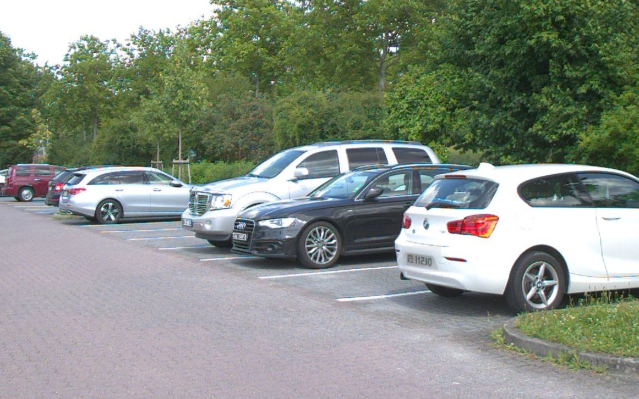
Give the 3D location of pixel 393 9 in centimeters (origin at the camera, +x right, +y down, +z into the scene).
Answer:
(344, -839, 4076)

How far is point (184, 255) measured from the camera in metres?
15.5

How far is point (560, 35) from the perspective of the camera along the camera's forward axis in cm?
2031

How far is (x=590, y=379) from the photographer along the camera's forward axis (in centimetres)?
638

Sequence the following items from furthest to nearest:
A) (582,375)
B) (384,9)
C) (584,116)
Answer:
(384,9)
(584,116)
(582,375)

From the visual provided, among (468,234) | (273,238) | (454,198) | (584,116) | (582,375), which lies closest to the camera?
(582,375)

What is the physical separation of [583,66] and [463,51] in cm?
376

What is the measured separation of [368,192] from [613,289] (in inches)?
199

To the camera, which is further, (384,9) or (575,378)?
(384,9)

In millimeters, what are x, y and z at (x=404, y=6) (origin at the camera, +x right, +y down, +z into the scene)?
(3994, -8653, 41461)

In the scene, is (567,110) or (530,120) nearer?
(567,110)

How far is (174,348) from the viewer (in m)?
7.64

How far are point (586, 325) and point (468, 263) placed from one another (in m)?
1.47

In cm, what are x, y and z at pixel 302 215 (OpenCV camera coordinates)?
(-24, 22, 1298)

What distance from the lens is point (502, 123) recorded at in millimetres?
21548

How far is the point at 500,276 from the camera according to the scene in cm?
857

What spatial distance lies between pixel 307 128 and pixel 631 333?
2536cm

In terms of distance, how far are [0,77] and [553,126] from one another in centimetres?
4560

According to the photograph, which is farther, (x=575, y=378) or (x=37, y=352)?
(x=37, y=352)

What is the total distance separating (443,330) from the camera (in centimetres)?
838

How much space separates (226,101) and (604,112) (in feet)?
75.0

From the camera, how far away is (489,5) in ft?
73.8

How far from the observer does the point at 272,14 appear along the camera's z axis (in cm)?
5425
